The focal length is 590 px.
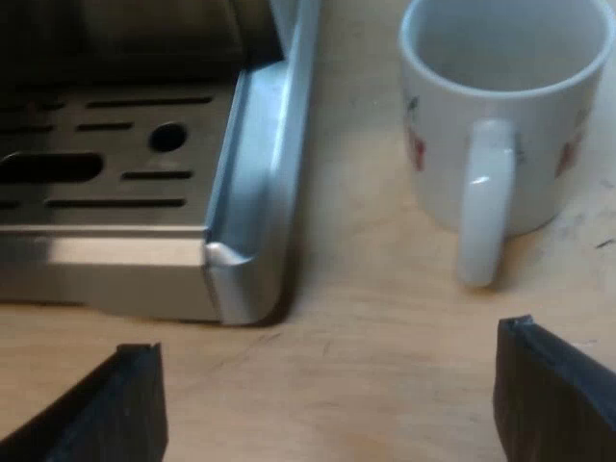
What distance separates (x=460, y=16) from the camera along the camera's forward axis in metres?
0.265

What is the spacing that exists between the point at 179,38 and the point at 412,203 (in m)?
0.148

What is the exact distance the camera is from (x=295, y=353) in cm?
27.2

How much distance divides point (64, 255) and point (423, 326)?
0.533 feet

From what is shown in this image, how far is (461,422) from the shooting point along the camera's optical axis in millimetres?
245

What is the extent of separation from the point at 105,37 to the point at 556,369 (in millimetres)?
295

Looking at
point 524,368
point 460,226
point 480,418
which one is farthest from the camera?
point 480,418

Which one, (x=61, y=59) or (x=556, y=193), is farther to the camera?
(x=61, y=59)

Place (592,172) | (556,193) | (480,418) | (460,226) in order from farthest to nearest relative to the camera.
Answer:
(592,172) > (556,193) > (480,418) > (460,226)

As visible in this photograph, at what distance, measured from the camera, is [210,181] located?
0.859 feet

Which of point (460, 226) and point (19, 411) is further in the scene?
point (19, 411)

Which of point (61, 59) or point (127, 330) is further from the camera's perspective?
point (61, 59)

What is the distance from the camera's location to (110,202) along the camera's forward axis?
10.44 inches

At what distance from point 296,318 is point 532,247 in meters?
0.119

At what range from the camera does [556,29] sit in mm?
256

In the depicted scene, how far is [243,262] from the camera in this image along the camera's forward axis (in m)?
0.246

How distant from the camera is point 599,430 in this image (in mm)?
77

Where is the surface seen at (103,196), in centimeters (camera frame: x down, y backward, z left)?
(-2.0, -26.5, 9.6)

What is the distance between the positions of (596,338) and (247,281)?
0.500ft

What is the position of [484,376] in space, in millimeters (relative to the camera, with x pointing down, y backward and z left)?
(58, -254, -72)

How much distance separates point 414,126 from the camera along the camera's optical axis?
25.5 cm

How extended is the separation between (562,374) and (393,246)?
0.212 m

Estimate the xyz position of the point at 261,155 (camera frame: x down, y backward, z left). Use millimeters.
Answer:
(-40, -273, 26)
